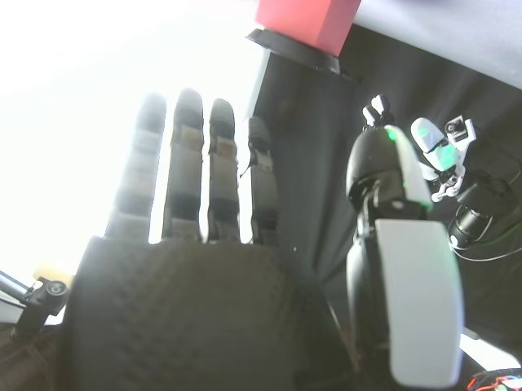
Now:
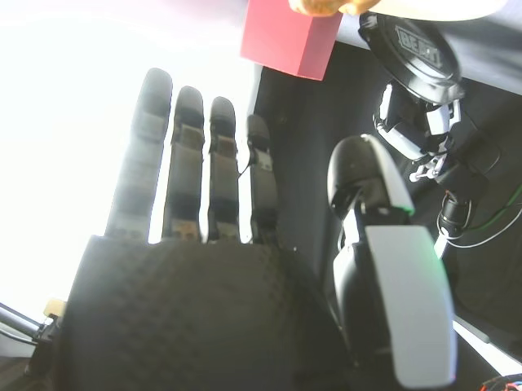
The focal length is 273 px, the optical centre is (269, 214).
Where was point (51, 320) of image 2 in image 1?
[41, 284]
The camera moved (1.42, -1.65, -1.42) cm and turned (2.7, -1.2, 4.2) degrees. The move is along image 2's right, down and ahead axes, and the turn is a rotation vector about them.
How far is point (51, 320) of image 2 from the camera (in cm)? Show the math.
In image 1: (41, 284)
Lens distortion: too large to triangulate
Depth by eye ≈ 36.5 cm
